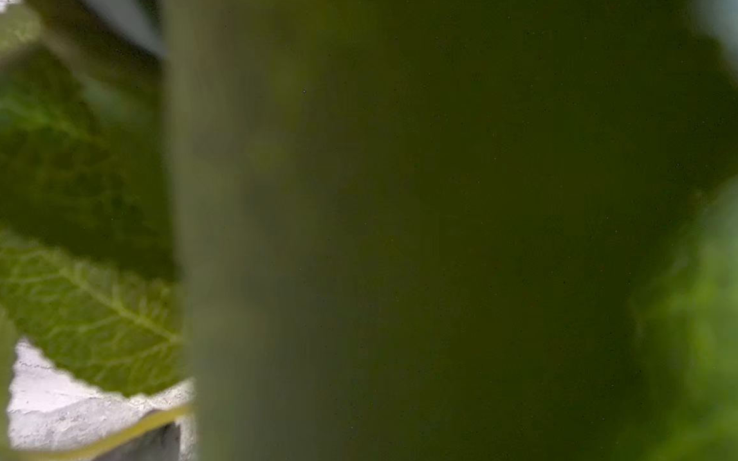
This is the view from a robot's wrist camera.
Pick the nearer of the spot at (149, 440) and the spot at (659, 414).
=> From the camera's viewpoint, the closer of the spot at (149, 440) and the spot at (659, 414) is the spot at (659, 414).
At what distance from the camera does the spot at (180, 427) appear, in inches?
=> The distance from the camera to the spot at (180, 427) comes out to 4.1 inches.
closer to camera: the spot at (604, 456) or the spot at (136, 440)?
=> Of the spot at (604, 456) and the spot at (136, 440), the lower depth value goes to the spot at (604, 456).
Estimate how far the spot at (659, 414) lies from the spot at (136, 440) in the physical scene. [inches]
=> The 3D distance between the spot at (136, 440) and the spot at (659, 414) comes to 3.5 inches.
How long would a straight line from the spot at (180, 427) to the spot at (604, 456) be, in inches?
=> The real-world distance between the spot at (180, 427) and the spot at (604, 456) is approximately 3.4 inches.
